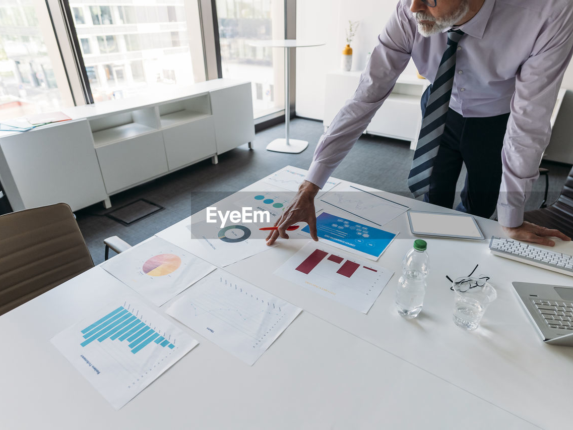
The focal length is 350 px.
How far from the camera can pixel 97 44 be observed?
312 centimetres

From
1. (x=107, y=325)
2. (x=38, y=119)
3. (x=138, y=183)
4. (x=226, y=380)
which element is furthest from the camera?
(x=138, y=183)

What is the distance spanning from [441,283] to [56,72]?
330 cm

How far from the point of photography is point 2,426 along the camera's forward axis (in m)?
0.72

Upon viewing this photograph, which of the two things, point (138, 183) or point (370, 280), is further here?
point (138, 183)

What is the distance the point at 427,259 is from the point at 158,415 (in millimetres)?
848

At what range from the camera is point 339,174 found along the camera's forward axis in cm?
360

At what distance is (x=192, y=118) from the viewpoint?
3.56m

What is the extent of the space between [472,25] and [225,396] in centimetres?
146

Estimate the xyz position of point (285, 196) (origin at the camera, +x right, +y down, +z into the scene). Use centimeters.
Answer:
(0, -8, 159)

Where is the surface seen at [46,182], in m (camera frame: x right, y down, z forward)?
(-1.72, -0.23, 2.54)

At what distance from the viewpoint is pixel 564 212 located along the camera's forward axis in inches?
74.1

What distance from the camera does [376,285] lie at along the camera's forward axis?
1090mm

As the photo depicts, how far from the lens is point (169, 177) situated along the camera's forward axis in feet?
11.8

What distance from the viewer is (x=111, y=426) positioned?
2.37ft

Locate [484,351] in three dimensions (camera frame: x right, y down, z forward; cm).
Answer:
(49, 34, 88)

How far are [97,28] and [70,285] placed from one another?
9.44 feet

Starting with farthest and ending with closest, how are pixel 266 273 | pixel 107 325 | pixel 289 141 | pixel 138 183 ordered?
pixel 289 141 → pixel 138 183 → pixel 266 273 → pixel 107 325

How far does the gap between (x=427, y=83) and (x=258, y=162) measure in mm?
2048

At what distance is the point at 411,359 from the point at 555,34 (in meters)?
1.16

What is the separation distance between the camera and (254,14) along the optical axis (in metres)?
4.59

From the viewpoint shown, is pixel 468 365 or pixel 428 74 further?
pixel 428 74

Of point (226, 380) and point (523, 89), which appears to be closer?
point (226, 380)
